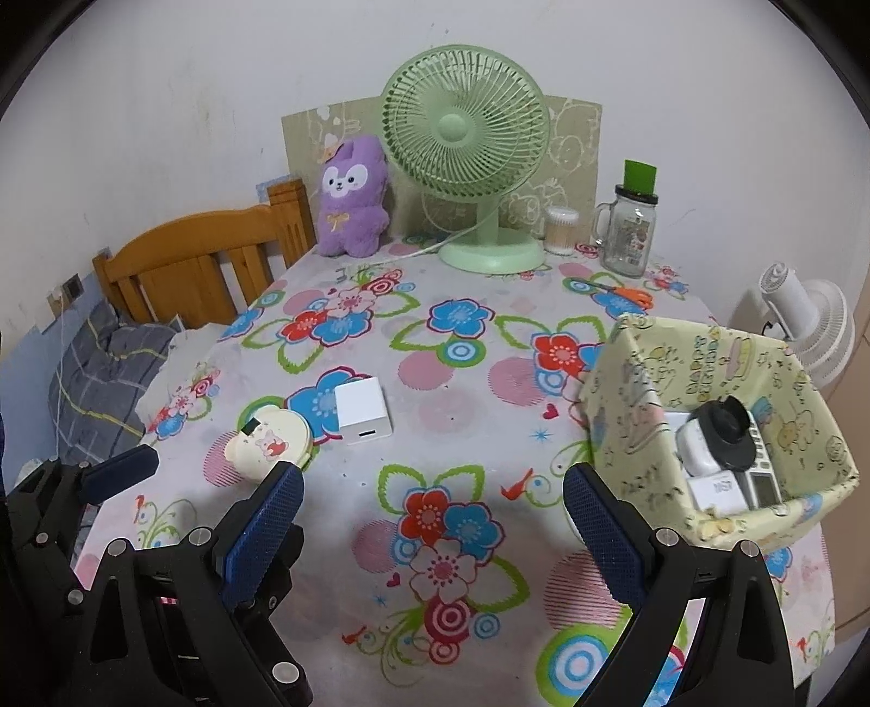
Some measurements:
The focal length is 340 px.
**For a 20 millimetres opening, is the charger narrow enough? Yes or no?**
No

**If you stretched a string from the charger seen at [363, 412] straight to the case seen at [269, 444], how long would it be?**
85 millimetres

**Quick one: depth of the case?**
246 millimetres

